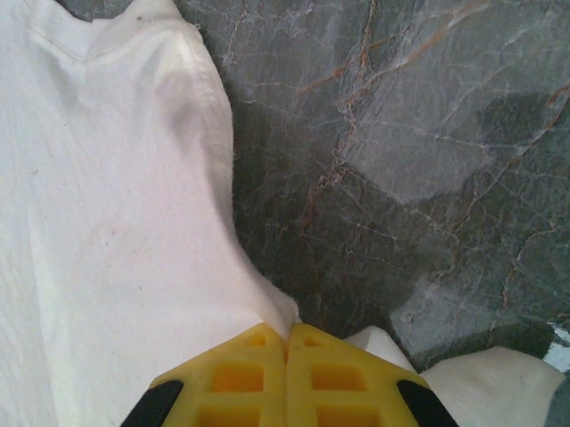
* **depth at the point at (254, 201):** 6.1 in
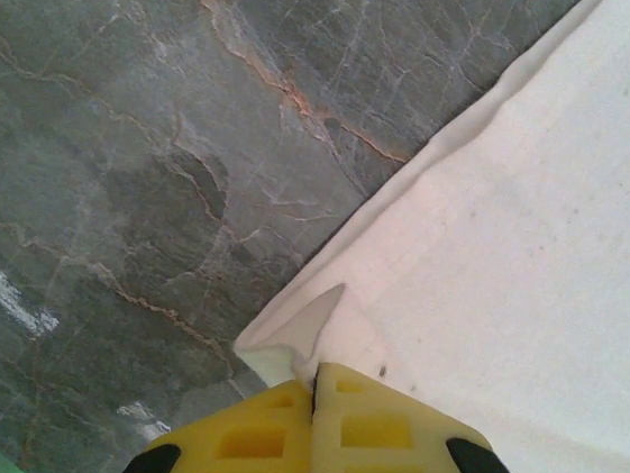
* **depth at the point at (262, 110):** 4.9 in
